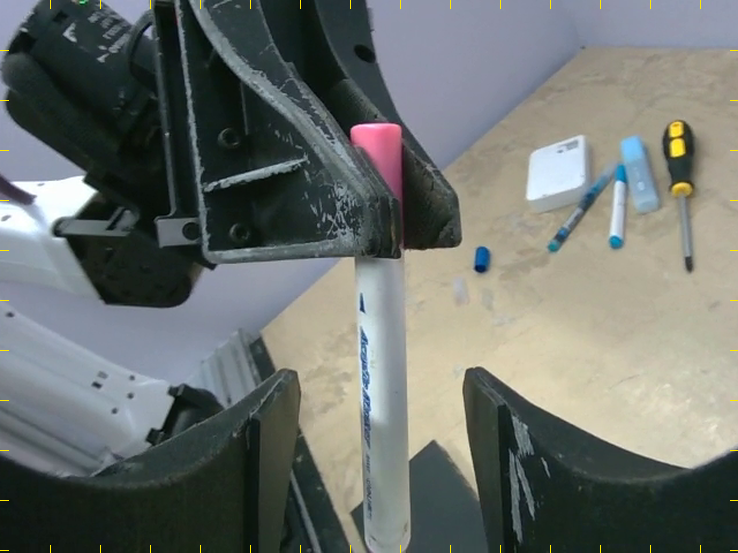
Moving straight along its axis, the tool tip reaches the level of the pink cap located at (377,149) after 0.9 inches.
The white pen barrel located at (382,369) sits 1.2 inches from the gripper's fingertips.
